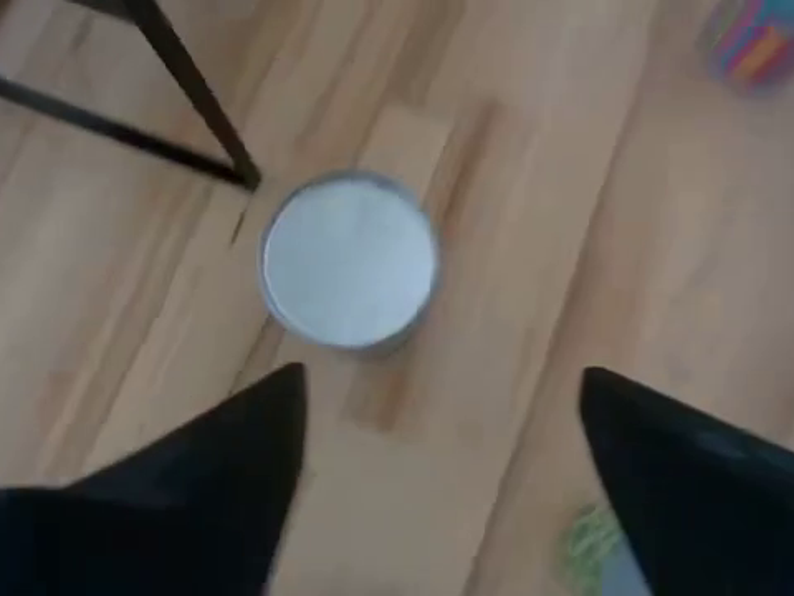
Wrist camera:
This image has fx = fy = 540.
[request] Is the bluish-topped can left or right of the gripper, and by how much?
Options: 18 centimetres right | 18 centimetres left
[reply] 18 centimetres right
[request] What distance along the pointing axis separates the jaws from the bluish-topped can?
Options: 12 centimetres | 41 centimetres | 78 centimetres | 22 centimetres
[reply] 22 centimetres
